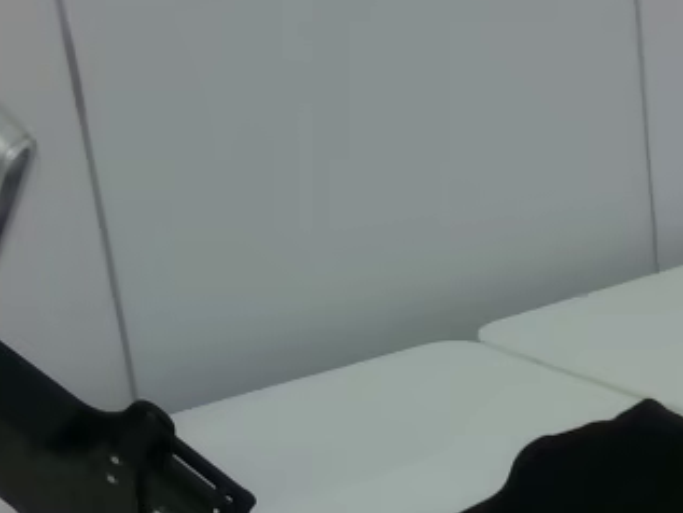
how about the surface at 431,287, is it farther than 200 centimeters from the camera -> no
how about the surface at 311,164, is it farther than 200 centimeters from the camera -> no
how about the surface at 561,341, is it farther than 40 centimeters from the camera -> yes
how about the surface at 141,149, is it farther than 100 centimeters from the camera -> no
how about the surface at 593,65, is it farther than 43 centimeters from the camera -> yes
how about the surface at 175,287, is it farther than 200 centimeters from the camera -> no
